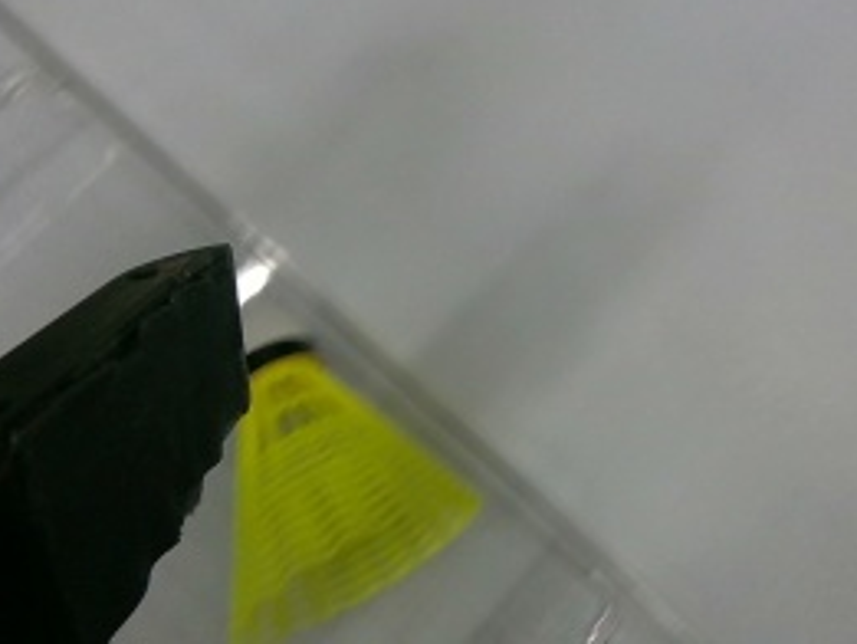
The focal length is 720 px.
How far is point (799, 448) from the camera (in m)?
0.224
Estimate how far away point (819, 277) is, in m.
0.239
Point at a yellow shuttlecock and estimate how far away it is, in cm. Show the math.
Pixel: (356, 504)
Edge pixels: (234, 598), (383, 420)
Span in the image = √((383 - 234)² + (598 - 420)²) = 232 px
Physical span ≈ 6.3 cm
Distance from the camera = focal length × physical span / span in the image = 720 × 6.3 / 232 = 19.6 cm
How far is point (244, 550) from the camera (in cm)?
19.8
